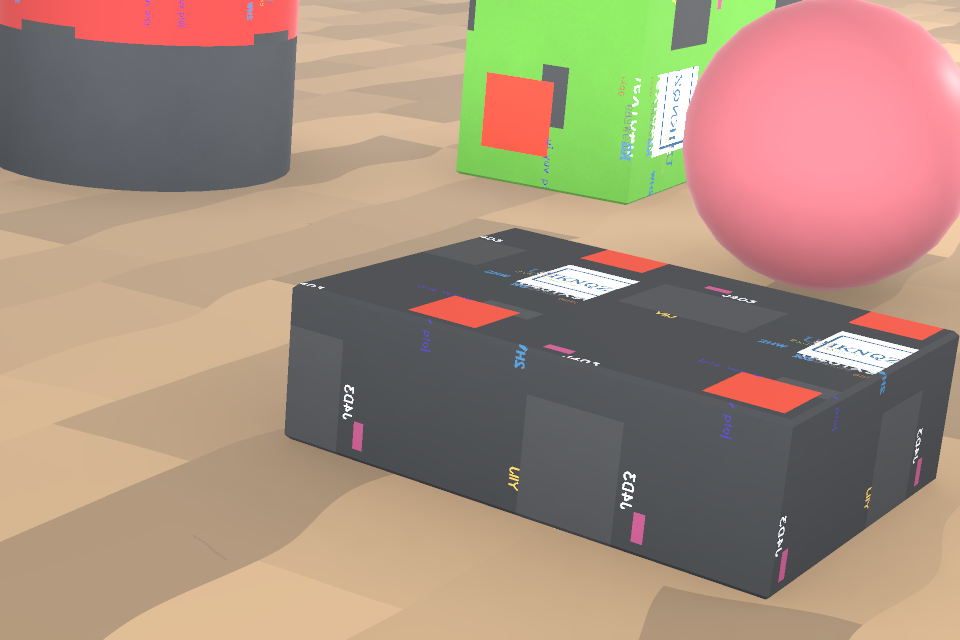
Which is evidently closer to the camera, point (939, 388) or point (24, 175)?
point (939, 388)

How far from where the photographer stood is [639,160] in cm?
51.6

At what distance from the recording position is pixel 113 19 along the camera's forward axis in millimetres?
466

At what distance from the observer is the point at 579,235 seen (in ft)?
1.552

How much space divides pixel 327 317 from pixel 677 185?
0.273m

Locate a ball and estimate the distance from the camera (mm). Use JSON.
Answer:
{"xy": [826, 144], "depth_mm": 397}

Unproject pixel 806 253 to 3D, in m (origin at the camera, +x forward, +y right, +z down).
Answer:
(0.411, 0.076, -0.015)

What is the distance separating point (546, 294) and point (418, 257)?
2.9 centimetres

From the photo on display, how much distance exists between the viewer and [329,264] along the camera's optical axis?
42.2cm

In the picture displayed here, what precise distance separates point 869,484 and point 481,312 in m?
0.068

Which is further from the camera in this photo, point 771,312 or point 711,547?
point 771,312

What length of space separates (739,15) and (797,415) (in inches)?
13.20

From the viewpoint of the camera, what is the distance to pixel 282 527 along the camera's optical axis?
268 millimetres

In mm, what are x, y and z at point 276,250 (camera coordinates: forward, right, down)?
(430, -50, -17)

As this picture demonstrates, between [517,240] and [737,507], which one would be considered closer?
[737,507]

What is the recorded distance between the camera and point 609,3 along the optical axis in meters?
0.504

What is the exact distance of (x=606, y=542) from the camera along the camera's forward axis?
0.271 m

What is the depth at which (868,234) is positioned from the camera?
40.5 centimetres
